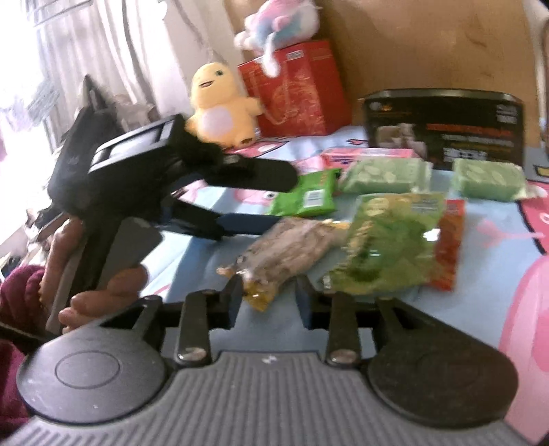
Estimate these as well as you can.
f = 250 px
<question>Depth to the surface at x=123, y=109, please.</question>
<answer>Roughly 73.9 cm.</answer>
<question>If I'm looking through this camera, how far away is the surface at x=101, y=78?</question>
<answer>Roughly 143.4 cm.</answer>
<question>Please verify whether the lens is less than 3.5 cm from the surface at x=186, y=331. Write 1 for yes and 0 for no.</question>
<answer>0</answer>
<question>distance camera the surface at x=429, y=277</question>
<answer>Roughly 12.4 cm.</answer>
